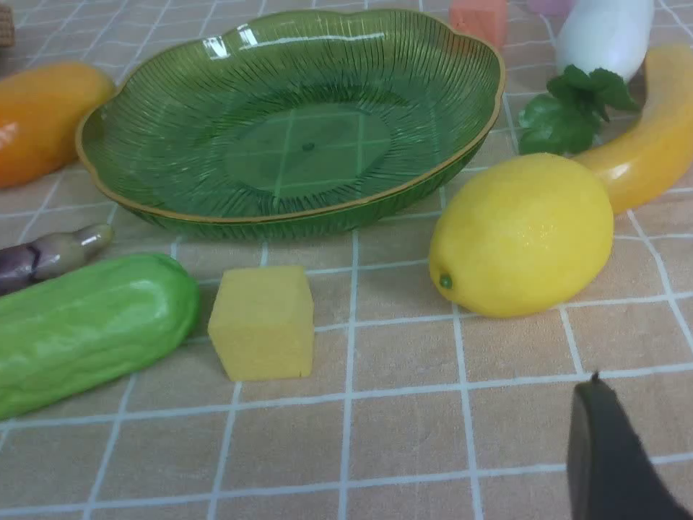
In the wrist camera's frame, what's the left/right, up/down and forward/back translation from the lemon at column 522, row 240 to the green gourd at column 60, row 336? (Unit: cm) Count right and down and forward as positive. [-18.2, +3.8, +1.1]
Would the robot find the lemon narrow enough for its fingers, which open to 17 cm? yep
